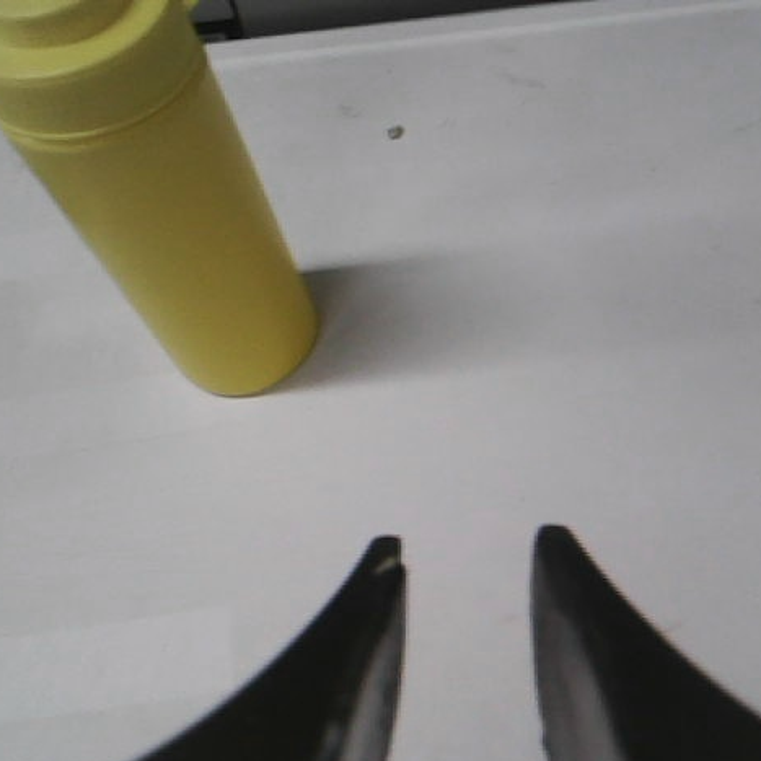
The approach depth from the fingertips to the seasoning bottle is about 0.143 metres.
Relative to where the gripper currently aims, the seasoning bottle lies 0.096 metres to the left and 0.036 metres up.
